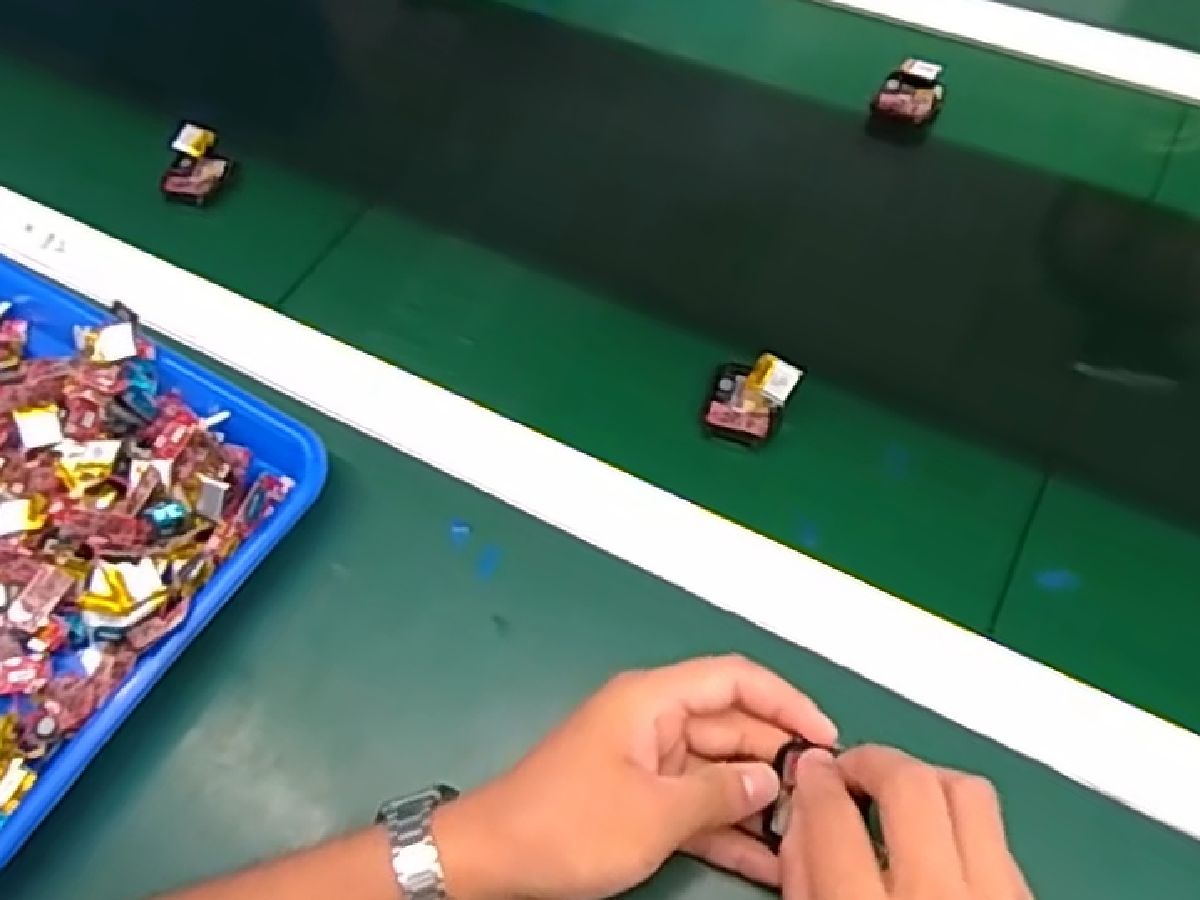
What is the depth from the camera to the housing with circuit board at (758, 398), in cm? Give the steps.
Opposite edges: (768, 351), (722, 438)
True size across the line of sight ≈ 5.0 cm
Size in the image = √((768 − 722)² + (438 − 351)²) = 98 px
Focal length ≈ 1050 px
Distance = focal length × true size / size in the image = 1050 × 5.0 / 98 = 53.6 cm
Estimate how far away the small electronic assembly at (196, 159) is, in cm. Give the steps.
Opposite edges: (208, 128), (188, 204)
True size across the line of sight ≈ 5.0 cm
Size in the image = √((208 − 188)² + (204 − 128)²) = 79 px
Distance = focal length × true size / size in the image = 1050 × 5.0 / 79 = 66.5 cm
